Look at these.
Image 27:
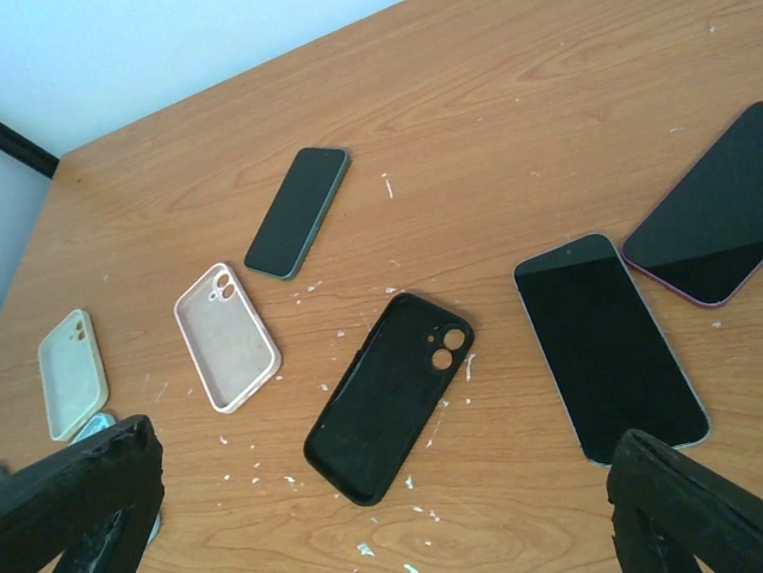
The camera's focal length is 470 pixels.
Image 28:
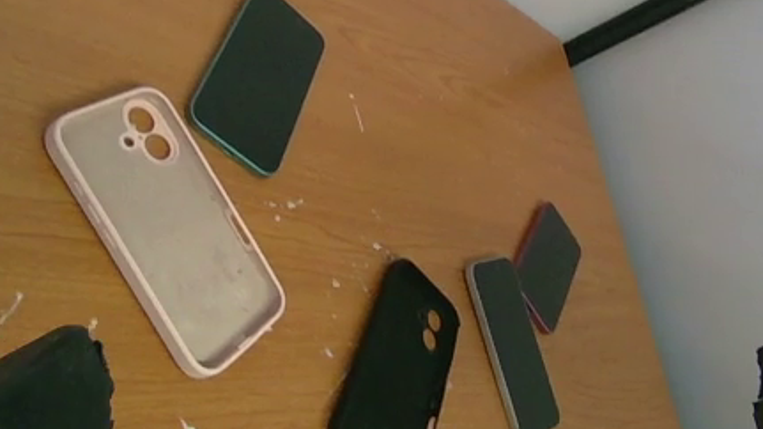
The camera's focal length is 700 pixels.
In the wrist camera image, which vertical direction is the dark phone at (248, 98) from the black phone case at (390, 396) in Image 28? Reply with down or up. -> up
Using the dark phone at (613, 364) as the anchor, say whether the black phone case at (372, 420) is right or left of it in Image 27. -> left
